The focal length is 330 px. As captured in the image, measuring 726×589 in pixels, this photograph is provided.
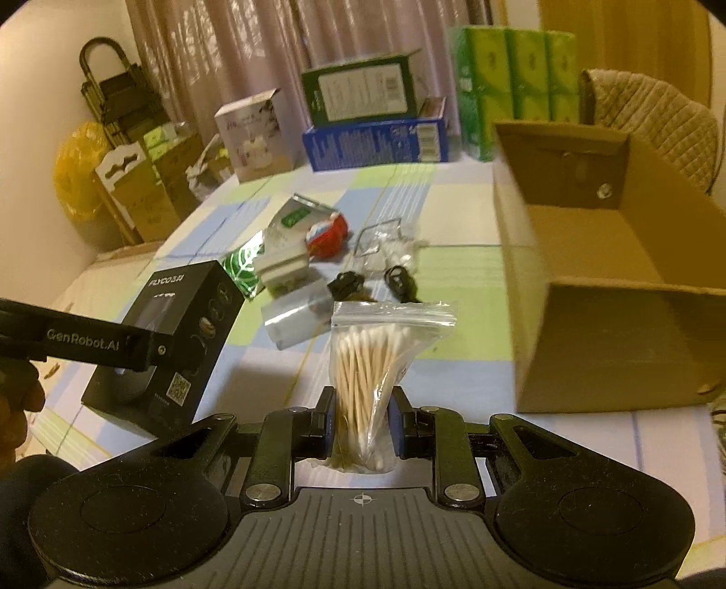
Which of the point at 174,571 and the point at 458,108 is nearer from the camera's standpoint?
the point at 174,571

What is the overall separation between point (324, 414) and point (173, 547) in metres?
0.067

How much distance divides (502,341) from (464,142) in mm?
482

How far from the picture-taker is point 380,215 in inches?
19.20

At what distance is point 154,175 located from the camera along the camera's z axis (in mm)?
1065

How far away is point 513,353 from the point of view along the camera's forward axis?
10.83 inches

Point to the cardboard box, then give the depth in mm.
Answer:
(613, 290), 140 mm

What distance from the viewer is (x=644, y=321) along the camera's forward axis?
0.145 metres

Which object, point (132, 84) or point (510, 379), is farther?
point (132, 84)

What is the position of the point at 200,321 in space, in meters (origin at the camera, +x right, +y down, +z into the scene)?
(-0.106, 0.004, 0.209)

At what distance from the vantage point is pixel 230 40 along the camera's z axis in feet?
3.993

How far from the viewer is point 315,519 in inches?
2.00

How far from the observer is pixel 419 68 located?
56.8 centimetres

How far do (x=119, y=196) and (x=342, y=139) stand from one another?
1121mm

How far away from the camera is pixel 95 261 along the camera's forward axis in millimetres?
1381

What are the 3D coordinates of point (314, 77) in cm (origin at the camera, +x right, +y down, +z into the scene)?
(-8.6, -43.7, 51.3)

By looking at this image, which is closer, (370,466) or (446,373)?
(370,466)

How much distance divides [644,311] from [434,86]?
153.6 centimetres
